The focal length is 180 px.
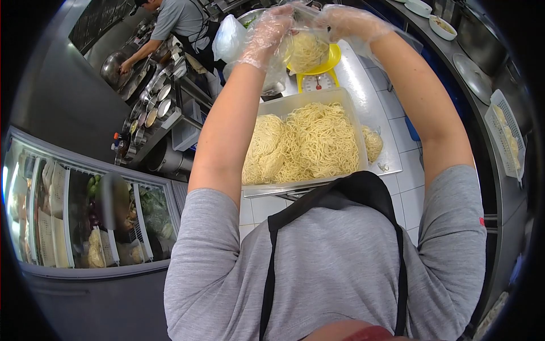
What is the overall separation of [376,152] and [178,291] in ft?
1.63

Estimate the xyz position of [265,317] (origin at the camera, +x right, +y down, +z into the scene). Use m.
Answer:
(-0.006, 0.133, 0.120)

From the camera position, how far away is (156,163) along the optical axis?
117.1 centimetres

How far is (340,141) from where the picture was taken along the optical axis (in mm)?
401

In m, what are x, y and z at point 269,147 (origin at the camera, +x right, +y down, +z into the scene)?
(-0.008, -0.067, 0.461)

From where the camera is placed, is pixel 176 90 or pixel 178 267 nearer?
pixel 178 267

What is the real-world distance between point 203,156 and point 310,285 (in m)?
0.20

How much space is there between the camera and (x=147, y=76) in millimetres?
1018

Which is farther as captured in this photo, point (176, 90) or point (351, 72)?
point (176, 90)

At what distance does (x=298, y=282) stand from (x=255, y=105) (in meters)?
0.24

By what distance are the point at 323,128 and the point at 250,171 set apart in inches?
8.62

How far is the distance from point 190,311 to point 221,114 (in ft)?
0.76

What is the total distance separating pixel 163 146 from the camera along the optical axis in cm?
113.7

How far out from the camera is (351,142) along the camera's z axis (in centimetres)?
40.8

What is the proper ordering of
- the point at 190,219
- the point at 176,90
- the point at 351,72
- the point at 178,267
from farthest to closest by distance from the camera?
1. the point at 176,90
2. the point at 351,72
3. the point at 190,219
4. the point at 178,267

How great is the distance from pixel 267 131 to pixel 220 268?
375mm

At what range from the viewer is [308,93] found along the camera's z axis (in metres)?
0.47

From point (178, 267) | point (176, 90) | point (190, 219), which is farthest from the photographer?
point (176, 90)

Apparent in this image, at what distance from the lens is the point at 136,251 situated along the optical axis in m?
0.74

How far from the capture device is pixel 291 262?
0.554 ft

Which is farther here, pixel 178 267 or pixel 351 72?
pixel 351 72

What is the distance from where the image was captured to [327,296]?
129 mm

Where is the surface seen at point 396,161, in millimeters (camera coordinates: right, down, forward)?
(359, -32, 411)
